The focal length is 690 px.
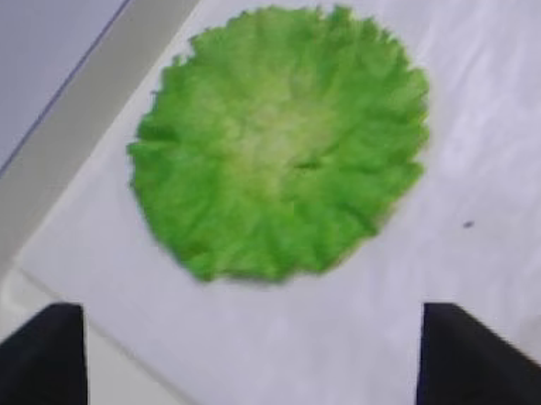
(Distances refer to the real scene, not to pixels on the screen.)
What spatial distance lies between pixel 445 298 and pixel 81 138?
157 mm

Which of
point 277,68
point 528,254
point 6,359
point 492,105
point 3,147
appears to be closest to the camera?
point 6,359

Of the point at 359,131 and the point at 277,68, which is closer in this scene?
the point at 359,131

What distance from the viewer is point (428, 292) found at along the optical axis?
212 mm

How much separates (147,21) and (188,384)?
147 mm

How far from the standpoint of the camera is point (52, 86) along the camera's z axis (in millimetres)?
311

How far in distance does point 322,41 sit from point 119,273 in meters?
0.115

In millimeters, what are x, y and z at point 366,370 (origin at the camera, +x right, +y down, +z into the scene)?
(29, 50, 209)

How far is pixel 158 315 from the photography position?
0.795 ft

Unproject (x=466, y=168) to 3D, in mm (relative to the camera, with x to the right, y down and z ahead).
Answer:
(63, -11, 224)

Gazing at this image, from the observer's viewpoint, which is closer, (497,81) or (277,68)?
(497,81)

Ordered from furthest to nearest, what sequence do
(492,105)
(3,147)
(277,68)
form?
1. (3,147)
2. (277,68)
3. (492,105)

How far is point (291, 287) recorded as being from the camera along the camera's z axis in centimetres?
22.8

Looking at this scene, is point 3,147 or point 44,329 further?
point 3,147

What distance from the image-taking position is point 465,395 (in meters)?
0.099

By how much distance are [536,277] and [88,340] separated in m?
0.152

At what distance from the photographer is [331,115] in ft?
0.811

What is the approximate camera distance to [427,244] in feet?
0.714

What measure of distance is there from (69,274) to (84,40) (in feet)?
0.378

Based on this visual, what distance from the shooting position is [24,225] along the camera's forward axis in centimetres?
27.4

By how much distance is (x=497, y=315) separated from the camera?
203mm

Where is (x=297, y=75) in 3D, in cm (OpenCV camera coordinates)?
(1.0, -4.8, 25.9)

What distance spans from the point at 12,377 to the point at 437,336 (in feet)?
0.206
